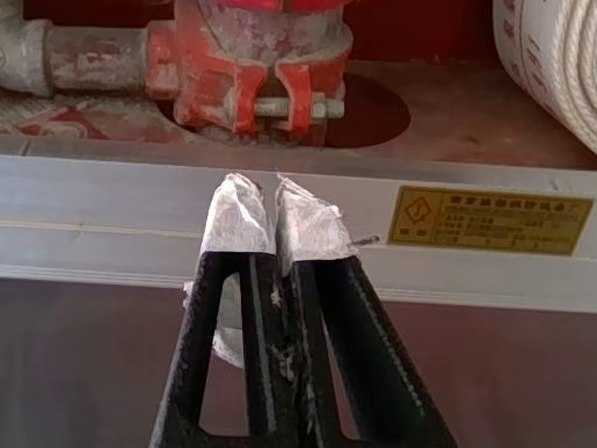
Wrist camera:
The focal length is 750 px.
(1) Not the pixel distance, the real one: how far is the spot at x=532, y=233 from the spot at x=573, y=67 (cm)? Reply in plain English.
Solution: The segment joining the spot at x=532, y=233 and the spot at x=573, y=67 has a length of 8.1 centimeters.
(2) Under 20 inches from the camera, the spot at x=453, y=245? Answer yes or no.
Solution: Yes
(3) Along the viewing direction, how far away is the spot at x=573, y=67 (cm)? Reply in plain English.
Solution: The spot at x=573, y=67 has a depth from the camera of 37.7 centimeters.
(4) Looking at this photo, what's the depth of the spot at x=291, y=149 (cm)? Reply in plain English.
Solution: The spot at x=291, y=149 sits 38.3 centimeters from the camera.
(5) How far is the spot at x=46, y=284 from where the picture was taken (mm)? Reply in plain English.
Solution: The spot at x=46, y=284 is at a depth of 393 millimeters.
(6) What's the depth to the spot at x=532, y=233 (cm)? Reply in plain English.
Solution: The distance between the lens and the spot at x=532, y=233 is 39.0 centimeters.
